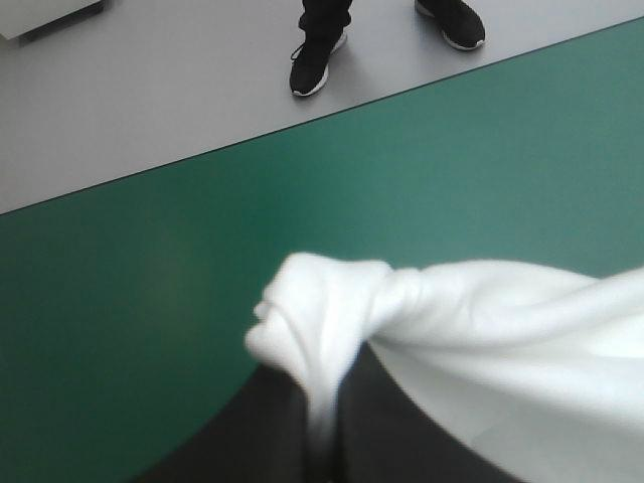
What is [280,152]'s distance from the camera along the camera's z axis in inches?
17.13

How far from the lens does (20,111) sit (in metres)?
1.688

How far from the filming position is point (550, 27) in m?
1.362

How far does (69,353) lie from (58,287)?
0.200ft

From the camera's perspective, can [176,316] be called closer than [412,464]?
No

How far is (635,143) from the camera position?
14.59 inches

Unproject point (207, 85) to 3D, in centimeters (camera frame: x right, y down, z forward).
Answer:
(-34.1, -40.9, 154.6)

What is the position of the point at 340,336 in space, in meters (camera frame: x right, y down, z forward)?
(0.005, 0.024, 0.101)

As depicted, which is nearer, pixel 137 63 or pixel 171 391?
pixel 171 391

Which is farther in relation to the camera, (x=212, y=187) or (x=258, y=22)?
(x=258, y=22)

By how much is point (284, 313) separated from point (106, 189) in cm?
40.4

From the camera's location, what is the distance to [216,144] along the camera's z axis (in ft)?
4.765

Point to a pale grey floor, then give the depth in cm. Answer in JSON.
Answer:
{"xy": [152, 101], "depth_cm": 157.1}

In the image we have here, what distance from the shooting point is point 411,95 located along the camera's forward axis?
0.430 meters

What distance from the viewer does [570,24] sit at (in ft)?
4.434

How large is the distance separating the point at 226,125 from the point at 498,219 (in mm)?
1204

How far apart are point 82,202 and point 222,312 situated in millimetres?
183

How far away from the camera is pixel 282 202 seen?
414 mm
